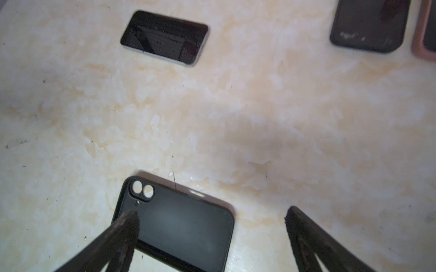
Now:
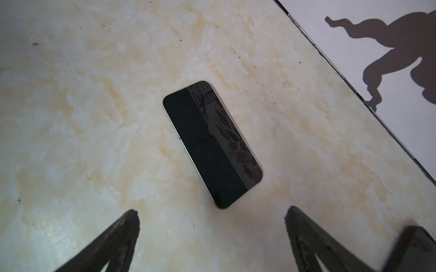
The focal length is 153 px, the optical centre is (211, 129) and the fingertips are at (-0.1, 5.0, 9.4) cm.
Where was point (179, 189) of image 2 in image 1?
[163, 77]
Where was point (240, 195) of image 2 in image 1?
[200, 48]
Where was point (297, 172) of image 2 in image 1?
[234, 5]
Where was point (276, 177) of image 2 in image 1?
[221, 21]
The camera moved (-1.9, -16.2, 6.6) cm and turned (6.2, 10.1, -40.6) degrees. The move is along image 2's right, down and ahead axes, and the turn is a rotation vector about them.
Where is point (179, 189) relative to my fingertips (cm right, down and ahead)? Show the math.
Same point in image 1: (163, 77)
Lens distortion: small
With the camera's turn undone = (163, 77) rotated by (-6.2, -10.1, 40.6) degrees = (178, 64)
Disparity in y = 64 - 189 = -125 px
Pixels from centre = 64 - 129 = -65 px
Depth = (focal length × move down - pixels from centre × move ahead) / disparity = (153 × (-16.2) - (-65) × 6.6) / (-125) = (-2478.6 - (-429)) / (-125) = -2049.6 / (-125) = 16.4 cm
Right of the camera ≈ -3.4 cm
Down from the camera ≈ 6.1 cm
Offset = (right, down, depth) - fingertips = (-3.4, 6.1, 16.4) - (-0.1, 5.0, 9.4) = (-3.3, 1.1, 7.0) cm
Between the fingers? no
